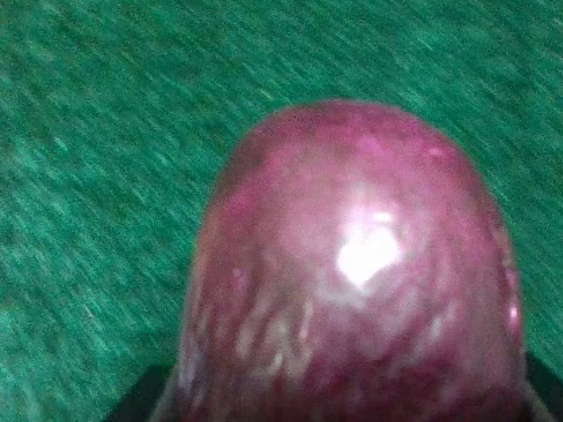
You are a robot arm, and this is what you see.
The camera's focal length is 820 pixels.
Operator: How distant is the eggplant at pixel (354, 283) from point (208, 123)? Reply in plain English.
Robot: Somewhere around 11.0 cm.
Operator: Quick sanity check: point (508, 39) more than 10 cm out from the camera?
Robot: yes
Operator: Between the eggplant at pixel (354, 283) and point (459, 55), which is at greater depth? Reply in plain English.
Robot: The farther one is point (459, 55).
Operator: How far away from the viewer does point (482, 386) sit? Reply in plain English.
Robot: Close to 9.0 cm.
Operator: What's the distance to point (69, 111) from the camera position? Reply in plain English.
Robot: Maybe 18.8 cm.
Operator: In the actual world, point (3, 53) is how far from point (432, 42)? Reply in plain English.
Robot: About 9.7 cm, straight-line.
